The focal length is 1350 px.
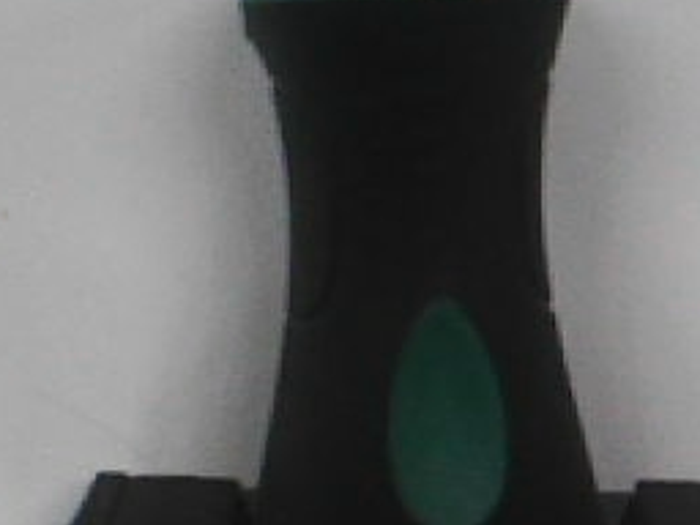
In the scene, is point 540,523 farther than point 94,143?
No

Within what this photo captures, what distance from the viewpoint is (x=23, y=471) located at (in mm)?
122

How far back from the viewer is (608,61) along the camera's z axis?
0.118 meters

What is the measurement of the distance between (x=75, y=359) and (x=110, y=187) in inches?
0.61

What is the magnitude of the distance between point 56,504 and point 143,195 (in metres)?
0.028

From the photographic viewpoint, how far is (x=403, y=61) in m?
0.096

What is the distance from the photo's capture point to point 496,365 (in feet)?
0.322

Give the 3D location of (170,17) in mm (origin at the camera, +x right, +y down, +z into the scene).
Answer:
(-15, -21, 117)

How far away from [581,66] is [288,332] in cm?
3.6

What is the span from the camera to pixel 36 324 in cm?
12.0

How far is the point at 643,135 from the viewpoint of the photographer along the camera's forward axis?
0.119 meters

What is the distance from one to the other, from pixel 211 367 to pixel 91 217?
17 mm

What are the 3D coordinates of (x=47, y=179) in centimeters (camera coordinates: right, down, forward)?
(-2.6, -0.7, 11.9)

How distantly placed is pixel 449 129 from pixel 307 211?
0.013m

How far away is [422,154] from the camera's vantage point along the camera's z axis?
0.322ft

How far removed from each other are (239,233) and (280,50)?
24 millimetres

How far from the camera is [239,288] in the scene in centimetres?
12.0

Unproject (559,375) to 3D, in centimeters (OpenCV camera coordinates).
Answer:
(1.6, 0.9, 10.1)

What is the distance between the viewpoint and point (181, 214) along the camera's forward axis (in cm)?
12.0

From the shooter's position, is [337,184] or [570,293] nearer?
[337,184]
